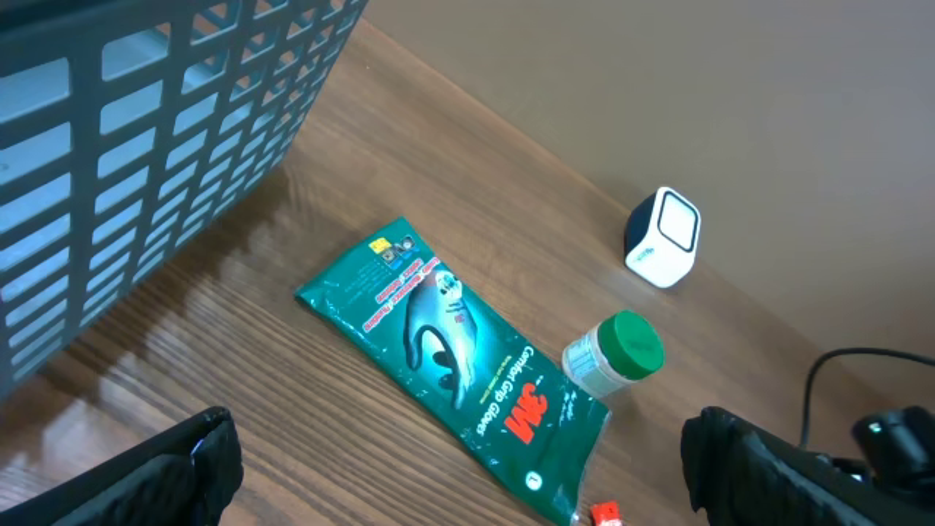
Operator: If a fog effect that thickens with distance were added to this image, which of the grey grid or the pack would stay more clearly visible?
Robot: The grey grid
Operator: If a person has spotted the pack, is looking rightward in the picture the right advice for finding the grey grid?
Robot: No
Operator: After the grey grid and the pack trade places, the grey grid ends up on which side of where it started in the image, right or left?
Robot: Right
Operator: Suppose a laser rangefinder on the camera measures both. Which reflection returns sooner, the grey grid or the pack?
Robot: The grey grid
